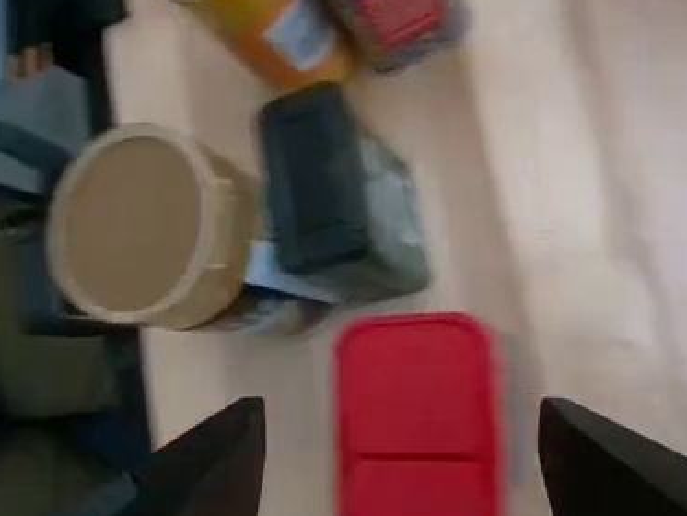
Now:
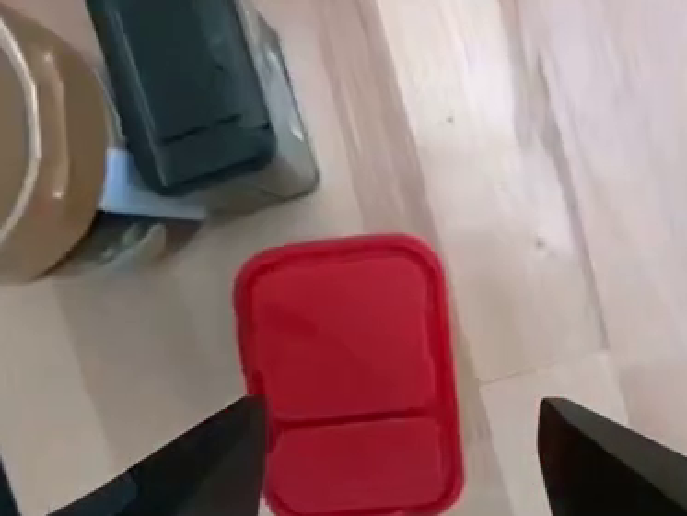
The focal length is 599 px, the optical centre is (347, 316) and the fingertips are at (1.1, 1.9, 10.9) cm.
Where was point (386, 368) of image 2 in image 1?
[443, 417]
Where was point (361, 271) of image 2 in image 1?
[427, 339]
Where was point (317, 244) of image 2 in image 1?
[395, 317]
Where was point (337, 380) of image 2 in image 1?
[403, 423]
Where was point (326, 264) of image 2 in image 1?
[400, 331]
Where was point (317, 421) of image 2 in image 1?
[385, 456]
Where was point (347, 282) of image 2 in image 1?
[415, 347]
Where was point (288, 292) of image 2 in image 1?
[369, 350]
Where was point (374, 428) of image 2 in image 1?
[431, 467]
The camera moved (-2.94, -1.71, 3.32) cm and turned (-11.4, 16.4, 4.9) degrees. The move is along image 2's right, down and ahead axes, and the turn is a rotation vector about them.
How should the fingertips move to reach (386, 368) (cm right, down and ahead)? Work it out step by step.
Match in image 1: (443, 417)
Lens distortion: small
With the camera's turn undone = (443, 417) rotated by (11.4, -16.4, -4.9) degrees = (273, 295)
Shift in x = 273 - 386 = -113 px
Pixels from centre = 273 - 347 = -74 px
Depth = (focal length × move right - pixels from centre × move ahead) / shift = (599 × (-2.94) - (-74) × 3.32) / (-113) = (-1761.06 - (-245.68)) / (-113) = -1515.38 / (-113) = 13.4 cm
Right of the camera = (x - centre x) × depth / focal length = (386 - 347) × 13.4 / 599 = 0.9 cm
Down from the camera = (y - centre y) × depth / focal length = (368 - 316) × 13.4 / 599 = 1.2 cm
Offset = (right, down, depth) - fingertips = (0.9, 1.2, 13.4) - (1.1, 1.9, 10.9) = (-0.2, -0.7, 2.5) cm
Would closing now pinch that exact spot? no
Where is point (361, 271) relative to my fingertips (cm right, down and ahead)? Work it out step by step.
Match in image 1: (427, 339)
Lens distortion: small
With the camera's turn undone = (427, 339) rotated by (11.4, -16.4, -4.9) degrees = (250, 219)
Shift in x = 250 - 361 = -111 px
Pixels from centre = 250 - 347 = -97 px
Depth = (focal length × move right - pixels from centre × move ahead) / shift = (599 × (-2.94) - (-97) × 3.32) / (-111) = (-1761.06 - (-322.04)) / (-111) = -1439.02 / (-111) = 13.0 cm
Right of the camera = (x - centre x) × depth / focal length = (361 - 347) × 13.0 / 599 = 0.3 cm
Down from the camera = (y - centre y) × depth / focal length = (271 - 316) × 13.0 / 599 = -1.0 cm
Offset = (right, down, depth) - fingertips = (0.3, -1.0, 13.0) - (1.1, 1.9, 10.9) = (-0.8, -2.9, 2.1) cm
Would closing now pinch that exact spot? no
